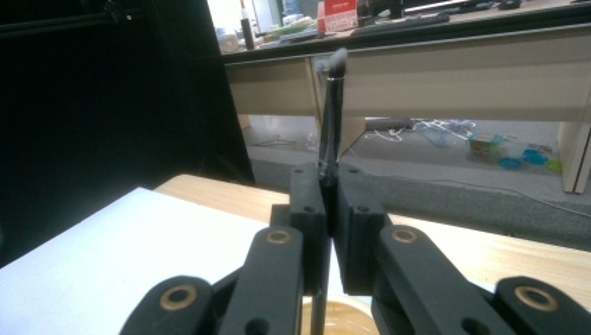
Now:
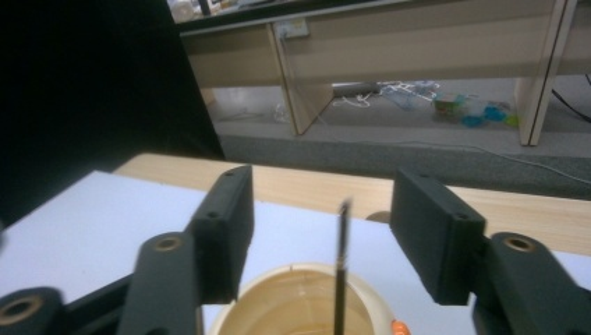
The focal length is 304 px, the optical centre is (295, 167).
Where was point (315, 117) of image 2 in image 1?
[346, 149]
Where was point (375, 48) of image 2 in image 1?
[410, 85]
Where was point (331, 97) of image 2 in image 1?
[363, 129]
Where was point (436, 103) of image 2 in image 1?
[472, 143]
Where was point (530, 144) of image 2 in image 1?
[575, 192]
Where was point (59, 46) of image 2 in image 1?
[118, 71]
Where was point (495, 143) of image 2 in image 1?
[535, 187]
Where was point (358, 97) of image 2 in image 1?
[391, 131]
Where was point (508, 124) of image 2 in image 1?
[549, 169]
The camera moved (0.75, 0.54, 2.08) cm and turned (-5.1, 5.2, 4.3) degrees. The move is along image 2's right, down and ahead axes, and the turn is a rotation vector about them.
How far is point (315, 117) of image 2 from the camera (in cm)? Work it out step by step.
Same point in image 1: (346, 149)
Lens distortion: small
With the camera's turn undone = (346, 149) rotated by (5.1, -5.2, -4.3) degrees = (316, 119)
Shift in y = 119 - 117 = 2 px, too small to triangulate
Estimated depth: about 194.1 cm
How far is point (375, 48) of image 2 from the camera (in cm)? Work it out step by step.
Same point in image 1: (410, 85)
Lens distortion: small
With the camera's turn undone = (410, 85) rotated by (5.1, -5.2, -4.3) degrees = (375, 51)
Shift in y = 51 - 48 = 3 px, too small to triangulate
Estimated depth: about 139.1 cm
